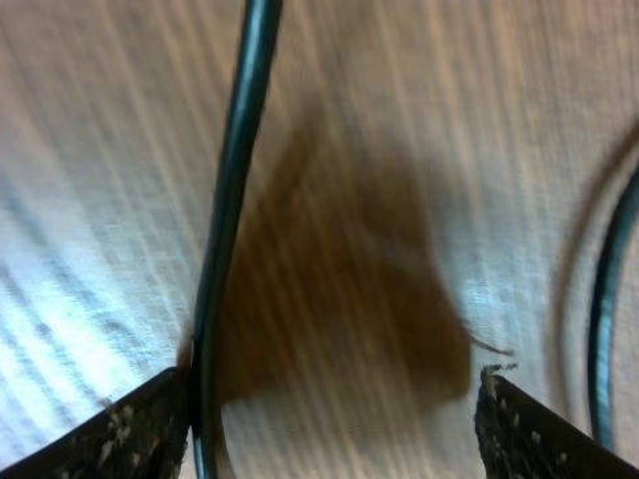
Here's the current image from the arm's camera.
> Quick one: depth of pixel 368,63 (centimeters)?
8.2 centimeters
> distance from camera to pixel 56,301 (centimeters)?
9.2 centimeters
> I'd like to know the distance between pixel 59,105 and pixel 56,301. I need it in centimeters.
3.9 centimeters
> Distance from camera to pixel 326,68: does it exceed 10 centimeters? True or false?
false
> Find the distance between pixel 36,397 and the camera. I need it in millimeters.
97 millimeters
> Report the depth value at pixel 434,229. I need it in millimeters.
90 millimeters
